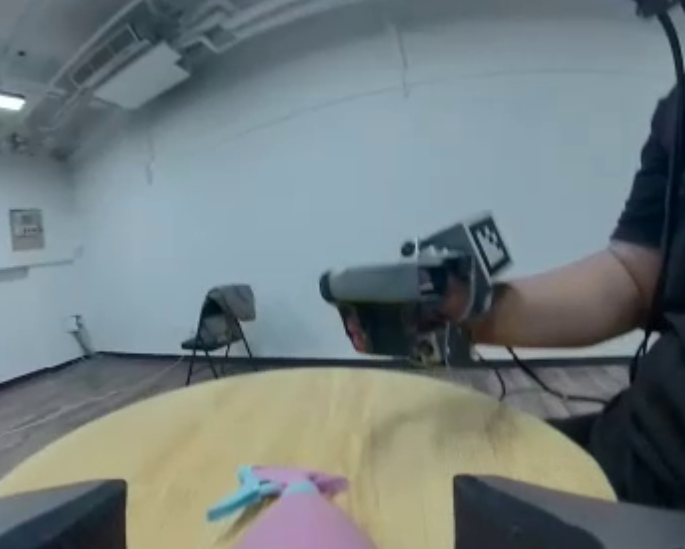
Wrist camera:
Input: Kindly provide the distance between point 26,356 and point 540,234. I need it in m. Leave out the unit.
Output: 6.78
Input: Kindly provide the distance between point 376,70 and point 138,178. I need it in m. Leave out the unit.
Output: 3.35
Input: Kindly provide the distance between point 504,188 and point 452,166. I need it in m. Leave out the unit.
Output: 0.48
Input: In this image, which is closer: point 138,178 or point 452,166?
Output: point 452,166
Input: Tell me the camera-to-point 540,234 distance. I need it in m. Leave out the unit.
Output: 2.44
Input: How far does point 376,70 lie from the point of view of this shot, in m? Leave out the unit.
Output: 2.78
